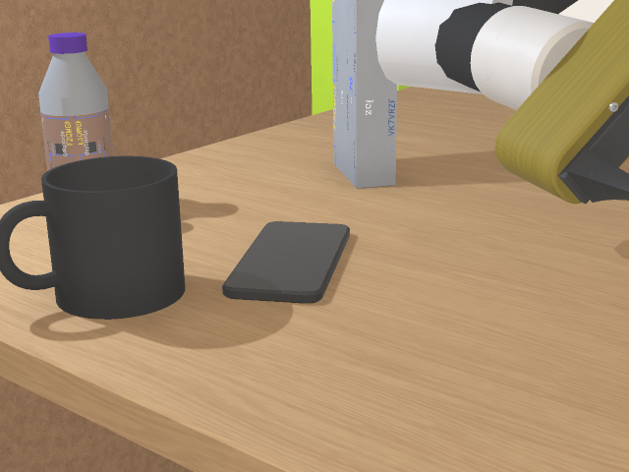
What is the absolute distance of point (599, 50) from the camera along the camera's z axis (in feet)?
1.650

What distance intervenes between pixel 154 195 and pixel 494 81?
22.1 centimetres

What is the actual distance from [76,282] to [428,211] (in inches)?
12.69

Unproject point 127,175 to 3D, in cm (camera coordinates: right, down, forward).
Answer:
(-13.1, -4.2, 64.6)

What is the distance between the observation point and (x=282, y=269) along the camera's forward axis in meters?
0.645

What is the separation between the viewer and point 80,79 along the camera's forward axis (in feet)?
2.452

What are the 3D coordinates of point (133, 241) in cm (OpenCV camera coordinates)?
(-11.4, 0.3, 57.8)

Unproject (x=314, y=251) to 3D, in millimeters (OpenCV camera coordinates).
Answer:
(0, 11, 678)

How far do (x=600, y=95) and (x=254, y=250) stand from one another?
11.48 inches

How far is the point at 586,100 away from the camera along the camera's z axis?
0.486 metres

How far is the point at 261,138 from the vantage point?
3.434 ft

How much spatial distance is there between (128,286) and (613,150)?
30.3cm

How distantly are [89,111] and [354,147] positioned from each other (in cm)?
24.0

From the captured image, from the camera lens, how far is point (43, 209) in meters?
0.581

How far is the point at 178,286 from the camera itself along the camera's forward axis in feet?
2.022

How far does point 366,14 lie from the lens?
802 mm

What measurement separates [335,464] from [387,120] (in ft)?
1.509

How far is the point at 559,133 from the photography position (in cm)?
48.5
